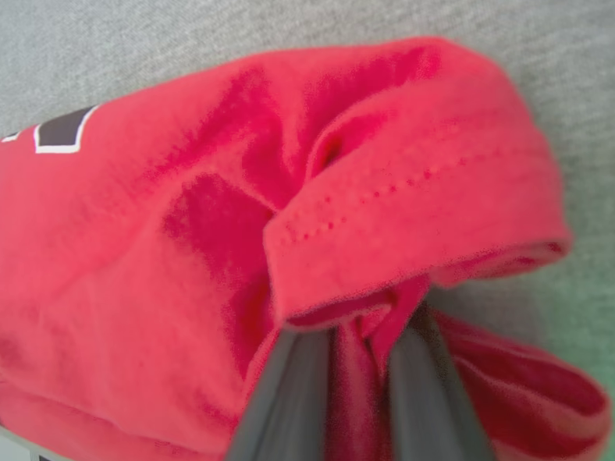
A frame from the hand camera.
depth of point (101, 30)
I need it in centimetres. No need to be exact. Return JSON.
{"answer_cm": 14}

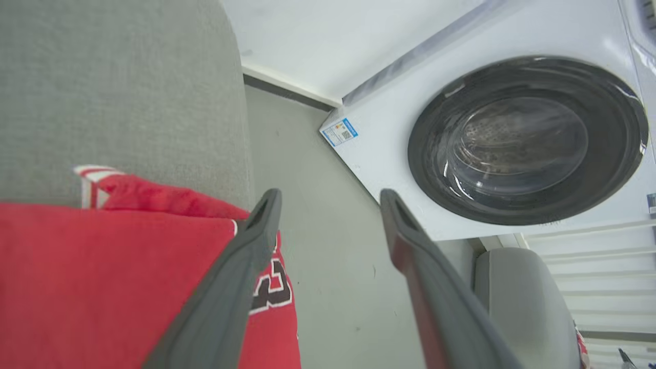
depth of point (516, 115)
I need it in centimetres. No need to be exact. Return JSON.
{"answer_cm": 61}

